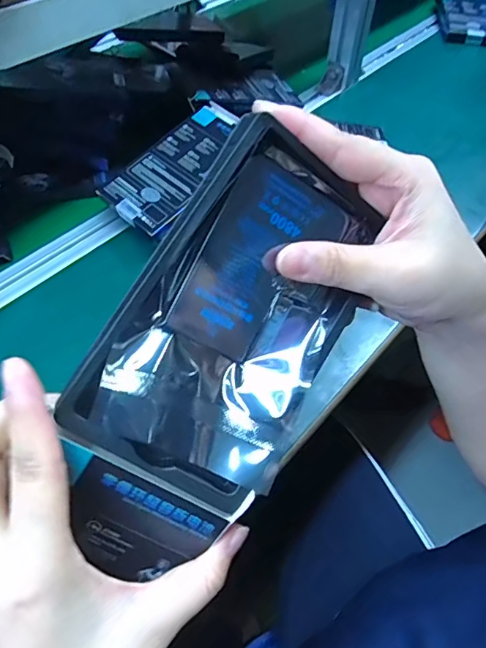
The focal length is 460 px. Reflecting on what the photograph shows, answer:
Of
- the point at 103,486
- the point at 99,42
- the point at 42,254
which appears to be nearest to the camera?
the point at 103,486

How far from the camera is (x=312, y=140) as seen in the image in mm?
209

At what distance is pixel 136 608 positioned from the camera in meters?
0.193

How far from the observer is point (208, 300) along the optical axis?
21.3 cm

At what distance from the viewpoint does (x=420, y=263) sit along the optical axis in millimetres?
210

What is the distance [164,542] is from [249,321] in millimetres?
109

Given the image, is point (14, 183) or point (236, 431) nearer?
point (236, 431)

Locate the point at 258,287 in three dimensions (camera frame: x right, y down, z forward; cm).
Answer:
(0.7, -1.7, 22.3)

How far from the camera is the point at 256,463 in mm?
214

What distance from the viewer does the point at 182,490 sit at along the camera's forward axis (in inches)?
8.09

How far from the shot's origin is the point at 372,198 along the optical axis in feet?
0.747

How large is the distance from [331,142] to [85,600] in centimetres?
21.6

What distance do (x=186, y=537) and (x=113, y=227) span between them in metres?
0.386

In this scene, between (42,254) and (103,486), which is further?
(42,254)

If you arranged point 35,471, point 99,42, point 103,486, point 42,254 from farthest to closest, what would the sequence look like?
point 99,42
point 42,254
point 103,486
point 35,471

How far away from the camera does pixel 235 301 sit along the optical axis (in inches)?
8.60

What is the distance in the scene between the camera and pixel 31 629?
6.65 inches

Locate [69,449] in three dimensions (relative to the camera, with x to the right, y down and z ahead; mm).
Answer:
(-72, 52, 193)

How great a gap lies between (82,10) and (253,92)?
0.924ft

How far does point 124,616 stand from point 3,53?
1.316 feet

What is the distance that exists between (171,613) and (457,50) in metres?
0.980

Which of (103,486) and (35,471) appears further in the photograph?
(103,486)

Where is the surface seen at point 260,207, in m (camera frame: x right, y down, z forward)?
(0.008, -0.054, 0.215)
